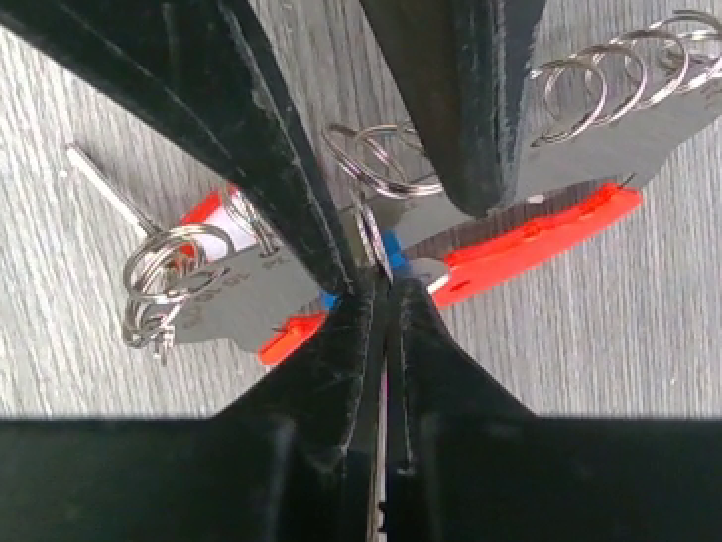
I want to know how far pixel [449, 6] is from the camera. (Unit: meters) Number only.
0.086

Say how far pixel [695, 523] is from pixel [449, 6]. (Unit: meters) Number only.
0.067

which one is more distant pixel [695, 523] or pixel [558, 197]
pixel [558, 197]

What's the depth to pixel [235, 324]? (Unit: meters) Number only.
0.207

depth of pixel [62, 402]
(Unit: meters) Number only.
0.227

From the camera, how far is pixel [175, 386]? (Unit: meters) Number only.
0.231

